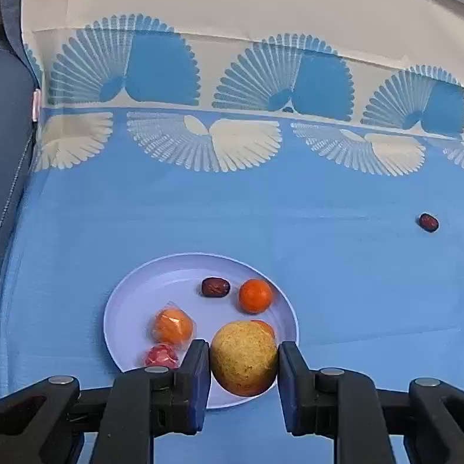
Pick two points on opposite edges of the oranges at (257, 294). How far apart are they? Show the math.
Real size ≈ 4.3 cm
Endpoints: (241, 310), (269, 283)
Size in the image = √((269 - 241)² + (310 - 283)²) = 39 px
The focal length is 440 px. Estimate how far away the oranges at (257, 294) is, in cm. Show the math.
Distance from the camera = focal length · real size / size in the image = 440 · 4.3 / 39 = 48.5 cm
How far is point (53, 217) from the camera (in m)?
0.56
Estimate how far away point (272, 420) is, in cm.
40.0
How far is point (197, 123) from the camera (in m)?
0.77
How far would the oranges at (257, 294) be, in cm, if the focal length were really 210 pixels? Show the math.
Distance from the camera = focal length · real size / size in the image = 210 · 4.3 / 39 = 23.2 cm
